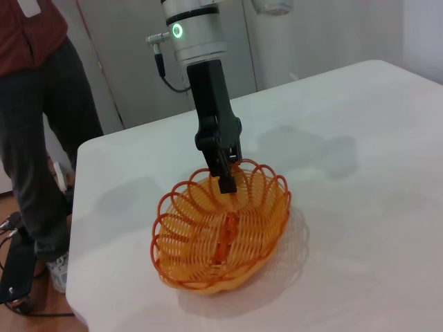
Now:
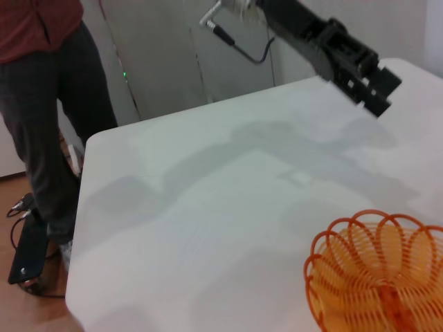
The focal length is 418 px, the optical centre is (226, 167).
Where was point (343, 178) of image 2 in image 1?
[332, 169]
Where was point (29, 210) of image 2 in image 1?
[15, 229]
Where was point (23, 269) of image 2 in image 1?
[11, 288]
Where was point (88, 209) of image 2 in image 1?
[81, 210]
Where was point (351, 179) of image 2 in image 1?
[339, 170]
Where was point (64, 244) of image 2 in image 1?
[52, 262]
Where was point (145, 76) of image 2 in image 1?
[130, 91]
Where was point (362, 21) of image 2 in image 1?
[341, 28]
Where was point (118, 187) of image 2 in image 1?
[110, 189]
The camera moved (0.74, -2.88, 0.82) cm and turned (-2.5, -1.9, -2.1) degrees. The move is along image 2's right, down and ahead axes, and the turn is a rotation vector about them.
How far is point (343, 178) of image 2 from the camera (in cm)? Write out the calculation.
In image 1: (332, 169)
Lens distortion: small
With the camera's turn undone = (332, 169) rotated by (2.5, 1.9, 2.1) degrees = (347, 155)
Disparity in y = 155 - 178 = -23 px
Pixels from centre = 155 - 167 = -12 px
Depth = (focal length * move down - pixels from centre * move ahead) / disparity = (418 * (-2.88) - (-12) * 0.82) / (-23) = (-1203.84 - (-9.84)) / (-23) = -1194 / (-23) = 51.9 cm
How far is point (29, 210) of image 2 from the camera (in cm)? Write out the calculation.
In image 1: (15, 229)
Lens distortion: small
With the camera's turn undone = (15, 229) rotated by (2.5, 1.9, 2.1) degrees = (31, 202)
Disparity in y = 202 - 210 = -8 px, too small to triangulate
Estimated depth ≈ 160.3 cm
